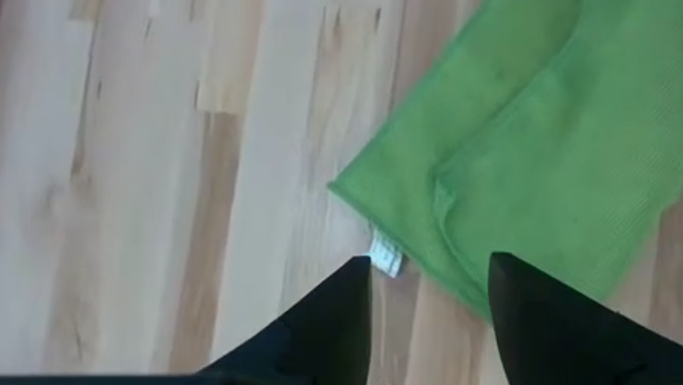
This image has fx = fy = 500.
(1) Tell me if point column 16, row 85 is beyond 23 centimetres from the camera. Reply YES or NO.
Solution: YES
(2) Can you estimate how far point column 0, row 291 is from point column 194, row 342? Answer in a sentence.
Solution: The distance from point column 194, row 342 to point column 0, row 291 is 16.4 centimetres.
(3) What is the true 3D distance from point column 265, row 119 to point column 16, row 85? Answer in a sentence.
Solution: In the real scene, point column 265, row 119 and point column 16, row 85 are separated by 20.7 centimetres, point to point.
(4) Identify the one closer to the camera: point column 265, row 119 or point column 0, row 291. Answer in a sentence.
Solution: Looking at point column 265, row 119 and point column 0, row 291, what sits nearer the lens is point column 265, row 119.
